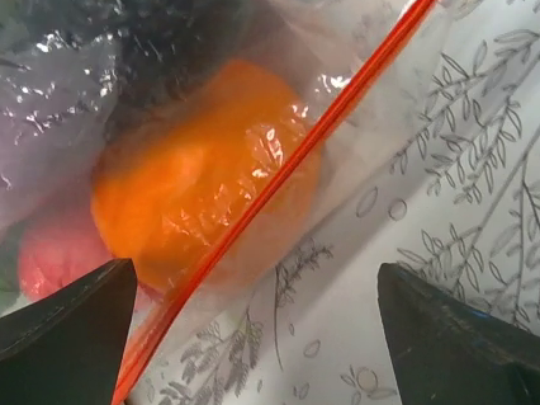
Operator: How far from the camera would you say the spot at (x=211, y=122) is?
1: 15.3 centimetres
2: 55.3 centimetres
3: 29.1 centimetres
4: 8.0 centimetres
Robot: 1
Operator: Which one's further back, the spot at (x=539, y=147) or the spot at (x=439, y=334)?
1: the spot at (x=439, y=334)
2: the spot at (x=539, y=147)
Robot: 2
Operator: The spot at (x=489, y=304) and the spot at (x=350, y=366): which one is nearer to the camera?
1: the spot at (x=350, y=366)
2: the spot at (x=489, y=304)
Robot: 2
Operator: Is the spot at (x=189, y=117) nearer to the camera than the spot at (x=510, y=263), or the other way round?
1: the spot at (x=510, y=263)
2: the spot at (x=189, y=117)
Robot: 1
